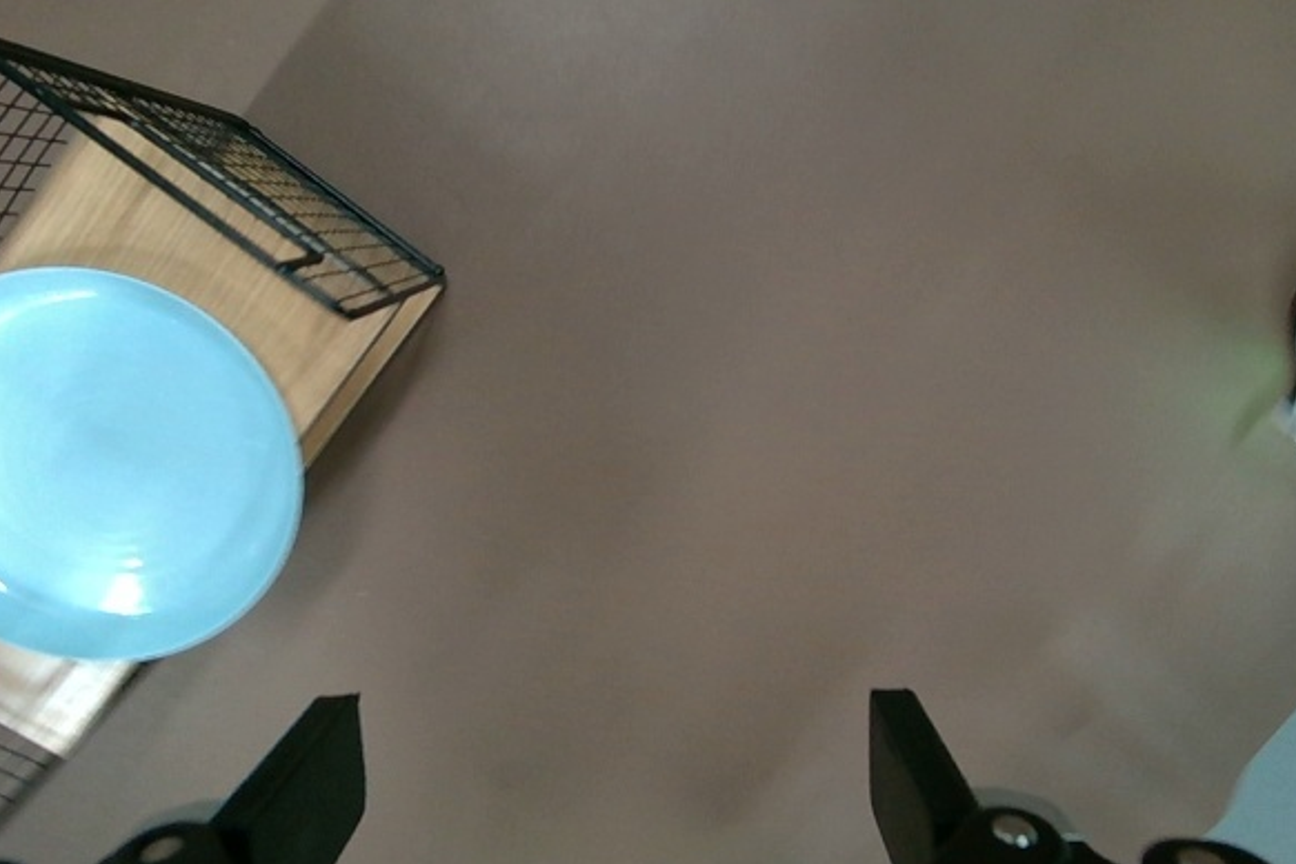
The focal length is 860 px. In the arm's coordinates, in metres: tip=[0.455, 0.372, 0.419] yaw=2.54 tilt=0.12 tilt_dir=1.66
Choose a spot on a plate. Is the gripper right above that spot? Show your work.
Plate: at (112, 460)
Where the gripper would land: (598, 347)
Error right in the picture: about -0.229 m
Error up in the picture: about -0.019 m
Picture right, in the arm's axes = (cos(yaw), sin(yaw)) = (cos(2.54), sin(2.54)) = (-0.824, 0.566)
Picture up, in the arm's axes = (-sin(yaw), cos(yaw)) = (-0.566, -0.824)
Move = error right * picture right + error up * picture up = -0.229 * (-0.824, 0.566) + (-0.019) * (-0.566, -0.824) = (0.199, -0.114) m
Goal = tip + move = (0.455, 0.372) + (0.199, -0.114) = (0.654, 0.258) m
Length of the move = sqrt(0.199^2 + (-0.114)^2) = 0.229 m
Lined up (within 0.02 m)? 0.229 >= 0.02, so no
